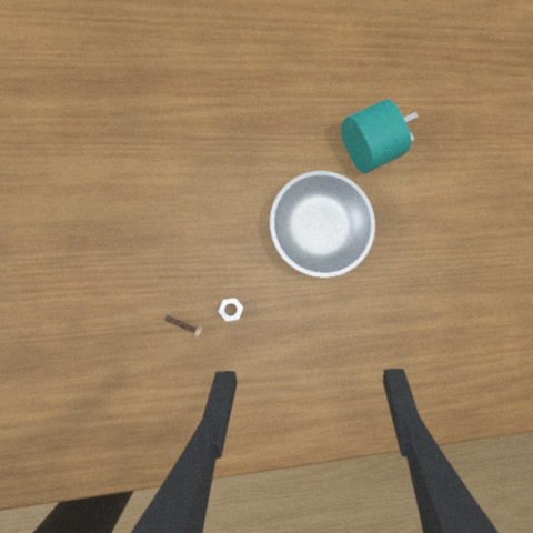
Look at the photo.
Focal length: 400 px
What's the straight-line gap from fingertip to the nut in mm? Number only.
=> 154
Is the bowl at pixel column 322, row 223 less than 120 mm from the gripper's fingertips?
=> No
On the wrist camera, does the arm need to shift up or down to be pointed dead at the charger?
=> up
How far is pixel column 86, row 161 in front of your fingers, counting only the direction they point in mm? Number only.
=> 183
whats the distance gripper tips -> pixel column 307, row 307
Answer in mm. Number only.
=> 162
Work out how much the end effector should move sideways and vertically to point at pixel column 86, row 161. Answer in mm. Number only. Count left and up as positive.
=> +170, +49
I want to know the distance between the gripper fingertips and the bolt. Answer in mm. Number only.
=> 168
